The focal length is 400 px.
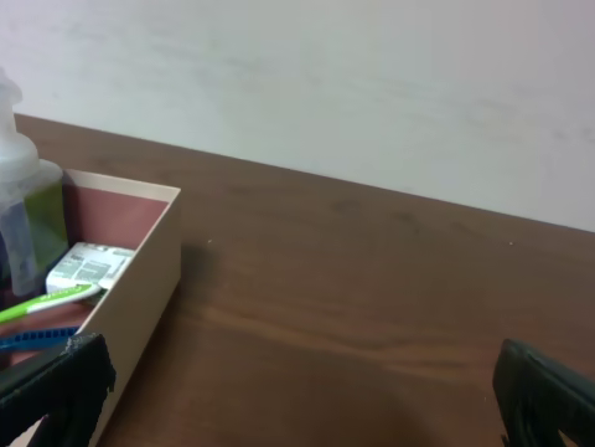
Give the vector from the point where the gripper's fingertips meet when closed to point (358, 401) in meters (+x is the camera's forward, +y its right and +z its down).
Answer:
(0.192, 0.044, 0.093)

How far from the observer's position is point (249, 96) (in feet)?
1.889

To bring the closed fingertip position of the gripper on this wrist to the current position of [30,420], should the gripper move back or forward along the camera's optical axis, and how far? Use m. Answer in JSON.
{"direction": "back", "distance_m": 0.025}

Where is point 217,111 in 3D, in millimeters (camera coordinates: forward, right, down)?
(594, -118, -166)

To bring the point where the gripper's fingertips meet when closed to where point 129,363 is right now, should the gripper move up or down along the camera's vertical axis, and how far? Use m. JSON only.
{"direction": "down", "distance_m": 0.059}

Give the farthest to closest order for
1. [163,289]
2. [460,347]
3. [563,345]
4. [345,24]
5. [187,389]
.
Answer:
1. [345,24]
2. [563,345]
3. [460,347]
4. [163,289]
5. [187,389]

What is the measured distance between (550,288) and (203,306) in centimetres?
38.2

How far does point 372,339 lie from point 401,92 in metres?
0.350

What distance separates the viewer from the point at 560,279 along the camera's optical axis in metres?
0.471

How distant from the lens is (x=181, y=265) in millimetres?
385

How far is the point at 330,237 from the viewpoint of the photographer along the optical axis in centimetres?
46.9

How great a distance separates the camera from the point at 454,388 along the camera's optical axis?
31.0cm

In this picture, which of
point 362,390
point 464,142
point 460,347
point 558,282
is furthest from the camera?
point 464,142

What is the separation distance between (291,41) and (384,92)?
0.142 meters

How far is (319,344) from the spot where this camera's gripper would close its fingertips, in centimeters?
24.1

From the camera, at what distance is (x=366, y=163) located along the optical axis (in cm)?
60.0

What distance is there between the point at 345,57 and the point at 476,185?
0.872 feet

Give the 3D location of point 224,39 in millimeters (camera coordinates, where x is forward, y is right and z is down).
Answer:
(542, -98, -250)

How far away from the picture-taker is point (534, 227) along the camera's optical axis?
58.0 centimetres

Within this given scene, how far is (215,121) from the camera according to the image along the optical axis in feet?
1.978

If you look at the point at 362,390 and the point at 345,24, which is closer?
the point at 362,390

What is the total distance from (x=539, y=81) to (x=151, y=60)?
0.525m

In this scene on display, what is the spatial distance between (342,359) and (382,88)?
376 millimetres

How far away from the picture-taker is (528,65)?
0.505m

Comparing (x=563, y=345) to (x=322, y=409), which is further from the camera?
(x=563, y=345)

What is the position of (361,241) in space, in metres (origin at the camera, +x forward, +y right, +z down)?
(0.475, 0.075, 0.021)
